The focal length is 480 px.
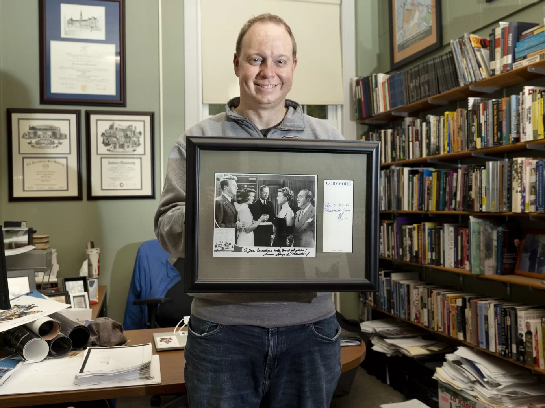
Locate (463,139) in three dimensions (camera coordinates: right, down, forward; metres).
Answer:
(1.05, -0.35, 2.77)

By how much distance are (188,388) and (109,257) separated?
252 centimetres

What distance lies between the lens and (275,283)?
101 cm

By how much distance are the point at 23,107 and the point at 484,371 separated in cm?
323

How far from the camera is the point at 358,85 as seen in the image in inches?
149

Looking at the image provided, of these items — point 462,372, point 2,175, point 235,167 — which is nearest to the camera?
point 235,167

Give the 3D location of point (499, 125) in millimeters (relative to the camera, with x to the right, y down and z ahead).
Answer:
(1129, -394, 2523)

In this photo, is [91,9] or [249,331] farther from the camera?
[91,9]

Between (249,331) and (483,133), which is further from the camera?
(483,133)

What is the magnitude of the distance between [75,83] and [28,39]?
0.42 meters

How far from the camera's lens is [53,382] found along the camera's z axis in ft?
4.26

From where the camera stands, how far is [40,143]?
3259 mm

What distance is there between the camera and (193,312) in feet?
3.60

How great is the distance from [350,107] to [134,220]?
191 centimetres

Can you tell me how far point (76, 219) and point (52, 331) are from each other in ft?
6.36

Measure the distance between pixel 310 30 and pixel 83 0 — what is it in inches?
66.7

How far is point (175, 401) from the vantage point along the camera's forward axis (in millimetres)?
2606

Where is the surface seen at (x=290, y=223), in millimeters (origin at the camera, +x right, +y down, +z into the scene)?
(37, 42, 1046)

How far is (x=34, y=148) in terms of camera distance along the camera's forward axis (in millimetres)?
3244

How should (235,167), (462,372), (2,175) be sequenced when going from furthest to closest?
(2,175)
(462,372)
(235,167)

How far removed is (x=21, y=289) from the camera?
2.10 meters

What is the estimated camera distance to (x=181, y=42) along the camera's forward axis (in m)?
3.54

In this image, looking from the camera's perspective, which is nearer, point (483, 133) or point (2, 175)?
point (483, 133)
